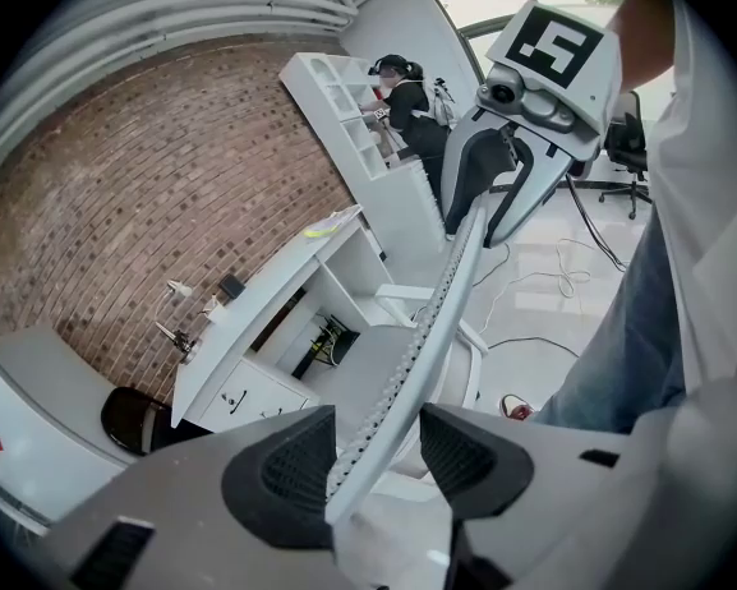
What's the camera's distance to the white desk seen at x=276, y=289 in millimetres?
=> 700 millimetres
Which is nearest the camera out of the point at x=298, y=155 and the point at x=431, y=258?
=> The point at x=298, y=155
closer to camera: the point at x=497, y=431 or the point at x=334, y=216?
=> The point at x=497, y=431
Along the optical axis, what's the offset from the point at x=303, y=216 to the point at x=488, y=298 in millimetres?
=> -317 millimetres
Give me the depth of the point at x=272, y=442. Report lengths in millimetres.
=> 57 millimetres
